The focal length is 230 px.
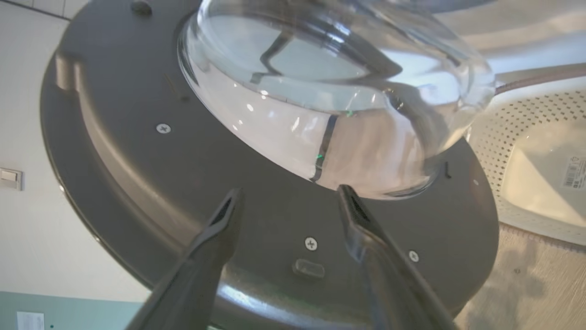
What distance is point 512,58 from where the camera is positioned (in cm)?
28.9

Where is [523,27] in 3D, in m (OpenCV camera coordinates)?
(0.280, -0.165, 0.247)

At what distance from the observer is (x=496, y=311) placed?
415mm

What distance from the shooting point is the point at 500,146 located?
43.1 cm

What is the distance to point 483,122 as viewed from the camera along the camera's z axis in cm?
40.4

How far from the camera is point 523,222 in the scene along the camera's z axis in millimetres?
412

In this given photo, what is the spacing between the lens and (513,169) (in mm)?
448

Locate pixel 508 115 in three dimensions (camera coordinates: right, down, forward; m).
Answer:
(0.388, -0.088, 0.381)

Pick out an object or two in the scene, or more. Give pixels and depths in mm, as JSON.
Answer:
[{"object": "basket", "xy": [527, 137], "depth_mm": 402}]

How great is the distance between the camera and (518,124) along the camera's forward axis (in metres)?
0.385

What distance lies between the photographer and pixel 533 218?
15.77 inches
